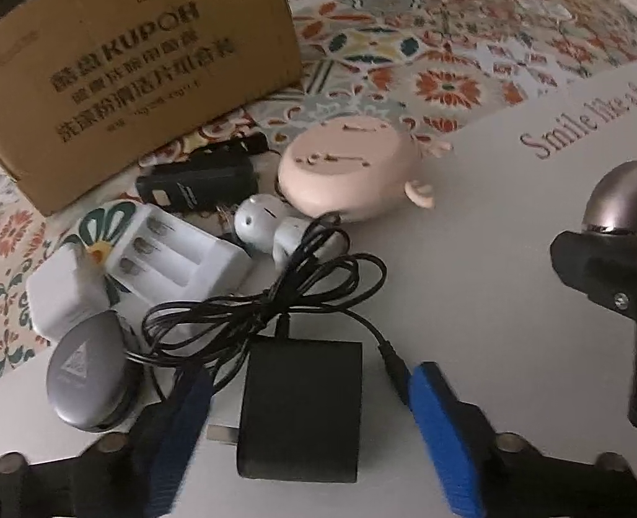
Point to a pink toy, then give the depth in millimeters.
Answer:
(352, 172), 165 millimeters

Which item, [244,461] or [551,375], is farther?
[551,375]

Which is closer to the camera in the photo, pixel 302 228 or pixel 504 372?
pixel 504 372

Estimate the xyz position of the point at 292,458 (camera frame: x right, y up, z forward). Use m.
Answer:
(-0.008, -0.067, 0.115)

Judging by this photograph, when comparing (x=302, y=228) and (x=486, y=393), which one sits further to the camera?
(x=302, y=228)

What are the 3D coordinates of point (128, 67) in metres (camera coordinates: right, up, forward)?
(-0.119, 0.122, 0.198)

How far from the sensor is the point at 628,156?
0.650ft

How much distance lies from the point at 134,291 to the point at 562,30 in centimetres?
48.7

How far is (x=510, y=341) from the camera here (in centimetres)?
15.0

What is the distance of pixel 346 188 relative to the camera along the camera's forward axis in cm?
16.5

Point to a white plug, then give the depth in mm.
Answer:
(67, 296), 166 mm

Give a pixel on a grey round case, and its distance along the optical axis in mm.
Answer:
(92, 383), 140 mm

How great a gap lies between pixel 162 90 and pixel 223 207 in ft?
0.32

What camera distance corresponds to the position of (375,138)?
0.588ft

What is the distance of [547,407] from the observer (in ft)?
0.43

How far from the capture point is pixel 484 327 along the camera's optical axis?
15.6 centimetres

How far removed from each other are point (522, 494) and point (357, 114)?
9.54 inches

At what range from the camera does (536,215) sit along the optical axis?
0.18 m

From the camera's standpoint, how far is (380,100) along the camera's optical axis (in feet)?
0.84

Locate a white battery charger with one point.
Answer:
[179,259]

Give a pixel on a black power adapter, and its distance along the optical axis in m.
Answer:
(300,408), 0.122 m

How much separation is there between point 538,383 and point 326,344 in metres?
0.09
